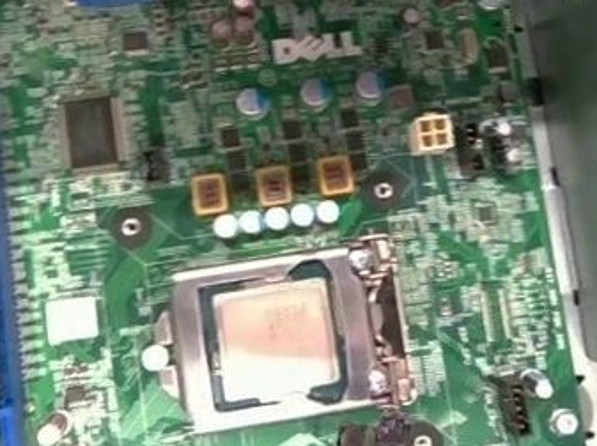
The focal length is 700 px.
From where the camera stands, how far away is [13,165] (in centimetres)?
20.7

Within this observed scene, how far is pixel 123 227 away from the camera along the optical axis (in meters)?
0.208

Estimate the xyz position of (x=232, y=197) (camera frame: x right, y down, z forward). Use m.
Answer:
(-0.019, -0.008, 0.208)

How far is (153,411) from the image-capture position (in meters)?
0.207

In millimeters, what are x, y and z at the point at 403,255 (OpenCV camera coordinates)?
(32, 10, 212)

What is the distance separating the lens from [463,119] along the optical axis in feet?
0.702

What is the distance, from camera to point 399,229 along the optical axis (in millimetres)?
212

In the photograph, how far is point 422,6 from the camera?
0.214 meters

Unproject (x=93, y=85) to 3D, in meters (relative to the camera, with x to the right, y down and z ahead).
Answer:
(-0.061, -0.041, 0.209)

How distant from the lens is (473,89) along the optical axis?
21.5 cm

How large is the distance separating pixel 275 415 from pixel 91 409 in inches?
2.06

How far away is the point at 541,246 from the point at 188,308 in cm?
10.8

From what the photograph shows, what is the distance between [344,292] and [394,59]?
73mm

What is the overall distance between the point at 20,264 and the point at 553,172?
166 mm

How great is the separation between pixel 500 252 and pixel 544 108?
0.050m

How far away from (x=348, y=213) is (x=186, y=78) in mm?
63

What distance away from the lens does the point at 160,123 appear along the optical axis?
209 millimetres

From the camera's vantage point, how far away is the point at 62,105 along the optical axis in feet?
0.679
